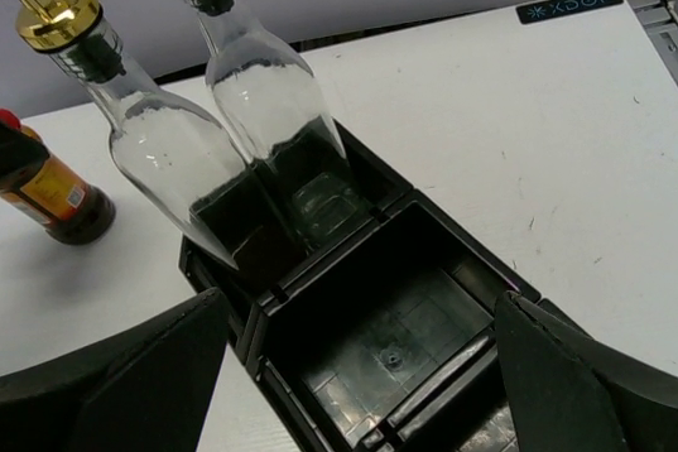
How far laterally do the gripper fingers have to travel to be aligned with the gold pourer at 59,11? No need to be exact. Use a full sentence.
The TCP must translate sideways to align with the gold pourer at 59,11, by 13 cm to the left.
How far is it, along the gripper's heading, from the fingertips to the gold pourer at 59,11? No need to be exact. Use a full sentence.
Ignoring sideways offset, the gold pourer at 59,11 is ahead of the fingertips along the gripper's pointing direction by 12 cm.
